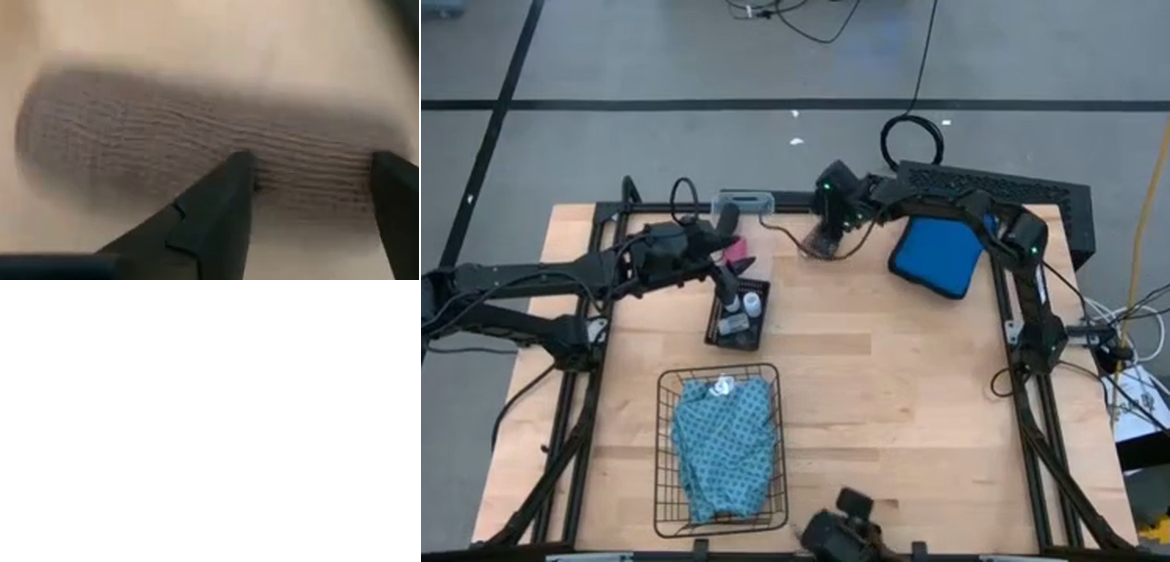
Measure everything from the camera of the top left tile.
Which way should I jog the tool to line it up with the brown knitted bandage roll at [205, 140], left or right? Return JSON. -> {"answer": "left"}
